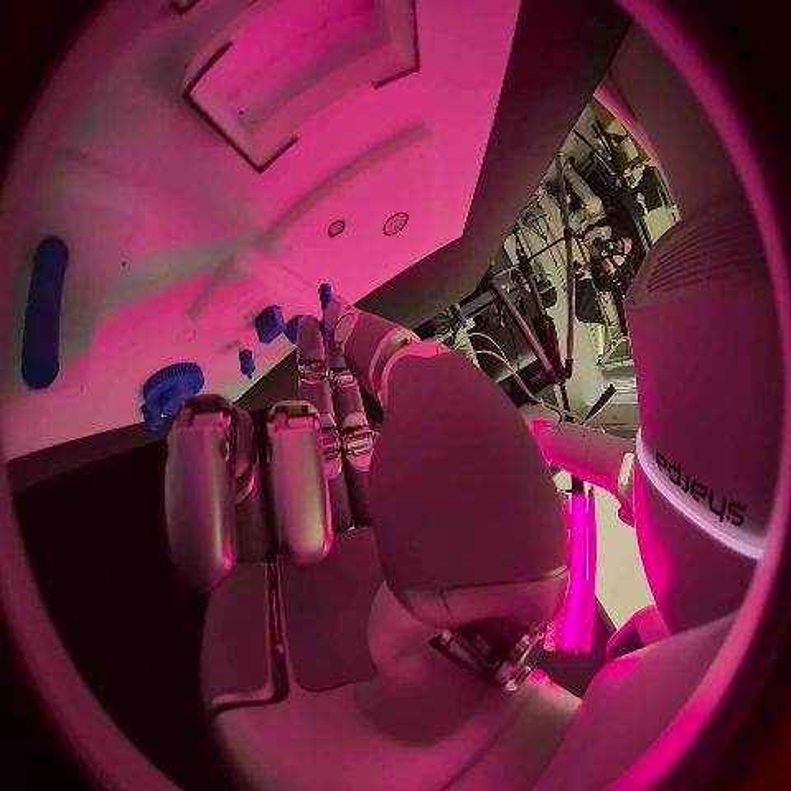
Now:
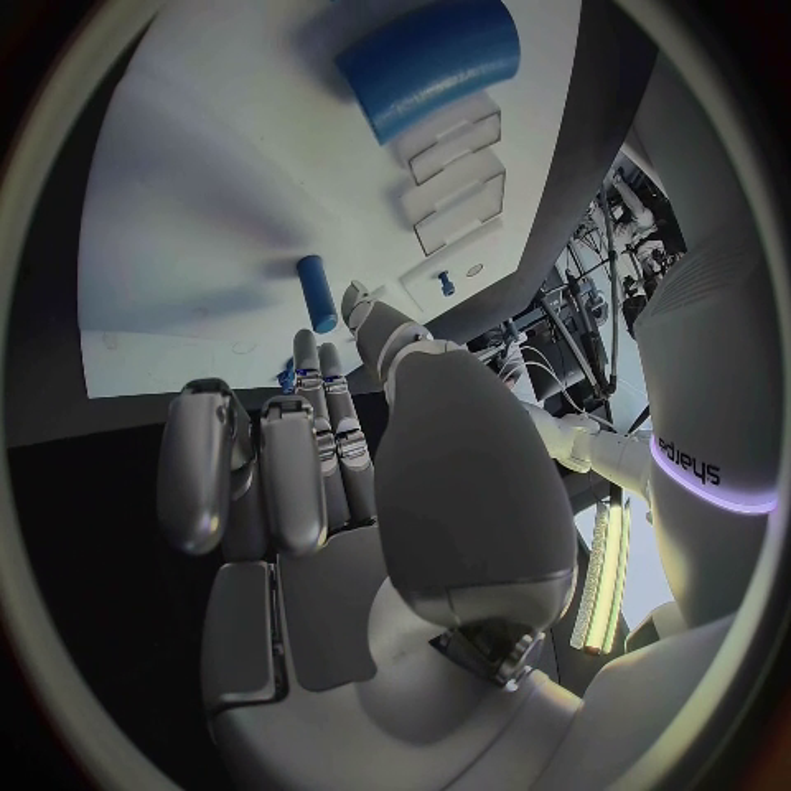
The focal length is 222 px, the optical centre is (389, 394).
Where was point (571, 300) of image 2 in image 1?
[521, 282]
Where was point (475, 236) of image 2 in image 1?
[387, 162]
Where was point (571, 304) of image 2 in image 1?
[521, 286]
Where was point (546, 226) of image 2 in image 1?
[501, 173]
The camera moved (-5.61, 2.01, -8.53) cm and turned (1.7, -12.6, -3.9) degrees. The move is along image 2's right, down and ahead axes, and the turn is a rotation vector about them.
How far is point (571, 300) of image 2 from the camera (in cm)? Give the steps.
Match in image 1: (521, 282)
Lens distortion: too large to triangulate
Depth by eye: about 65.4 cm
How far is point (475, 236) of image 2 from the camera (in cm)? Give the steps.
Match in image 1: (387, 162)
Lens distortion: too large to triangulate
Depth by eye: about 18.8 cm
